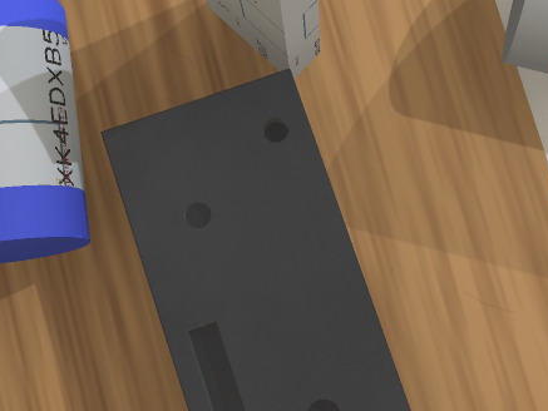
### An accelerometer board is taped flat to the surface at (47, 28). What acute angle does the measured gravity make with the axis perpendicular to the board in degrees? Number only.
61

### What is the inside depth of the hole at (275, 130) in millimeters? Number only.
6

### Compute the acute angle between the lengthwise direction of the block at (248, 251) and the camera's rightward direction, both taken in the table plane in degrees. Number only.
71

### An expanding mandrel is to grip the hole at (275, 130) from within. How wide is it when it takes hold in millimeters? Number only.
7

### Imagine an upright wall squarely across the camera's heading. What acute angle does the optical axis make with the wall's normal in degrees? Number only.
82

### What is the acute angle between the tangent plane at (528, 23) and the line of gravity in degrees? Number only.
46

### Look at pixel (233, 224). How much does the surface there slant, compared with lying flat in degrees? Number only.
0

